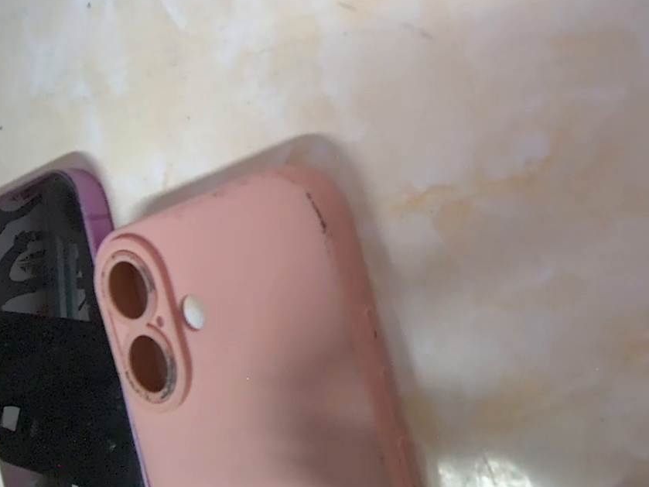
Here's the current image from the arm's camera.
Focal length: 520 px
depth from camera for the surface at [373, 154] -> Maybe 4.2 inches.
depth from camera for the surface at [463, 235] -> Maybe 3.9 inches.
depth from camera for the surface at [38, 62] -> Maybe 6.3 inches.
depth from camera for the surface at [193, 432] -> Maybe 5.3 inches.
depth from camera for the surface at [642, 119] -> Maybe 3.1 inches.
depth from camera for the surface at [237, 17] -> Maybe 4.8 inches.
